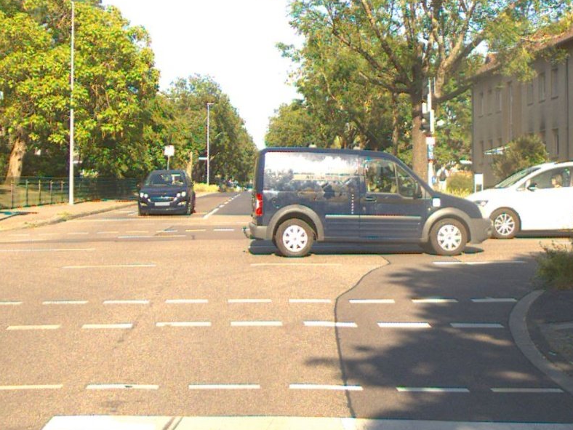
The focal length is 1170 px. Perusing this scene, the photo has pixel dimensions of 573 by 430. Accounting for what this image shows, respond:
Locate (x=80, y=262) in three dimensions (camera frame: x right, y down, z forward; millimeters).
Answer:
(-3398, 743, 19477)

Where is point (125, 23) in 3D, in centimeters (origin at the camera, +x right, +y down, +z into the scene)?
(-835, -944, 6066)

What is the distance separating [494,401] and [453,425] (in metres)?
0.94

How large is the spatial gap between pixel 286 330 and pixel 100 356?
2.13m

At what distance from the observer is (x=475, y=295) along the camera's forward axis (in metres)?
13.8

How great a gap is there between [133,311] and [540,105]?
1931 inches

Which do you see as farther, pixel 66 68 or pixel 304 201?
pixel 66 68

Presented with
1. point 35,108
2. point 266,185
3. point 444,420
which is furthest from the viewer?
point 35,108

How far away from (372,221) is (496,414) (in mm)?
12718

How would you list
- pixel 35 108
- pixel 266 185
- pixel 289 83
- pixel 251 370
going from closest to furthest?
pixel 251 370
pixel 266 185
pixel 35 108
pixel 289 83

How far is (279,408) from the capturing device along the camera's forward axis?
740 centimetres

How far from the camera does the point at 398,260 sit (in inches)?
749

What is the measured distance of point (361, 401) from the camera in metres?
7.74

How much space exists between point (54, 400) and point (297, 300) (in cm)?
589

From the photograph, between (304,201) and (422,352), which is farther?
(304,201)

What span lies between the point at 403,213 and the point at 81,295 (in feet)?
24.4

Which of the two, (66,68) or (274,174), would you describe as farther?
(66,68)

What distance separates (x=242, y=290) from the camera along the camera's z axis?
14.2 m

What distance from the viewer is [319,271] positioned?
1683 centimetres

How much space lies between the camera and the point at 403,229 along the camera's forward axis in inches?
794

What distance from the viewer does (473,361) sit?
9353mm

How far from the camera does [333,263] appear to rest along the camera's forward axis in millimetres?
18705

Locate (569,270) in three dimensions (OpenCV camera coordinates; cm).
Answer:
(346, 64, 1438)
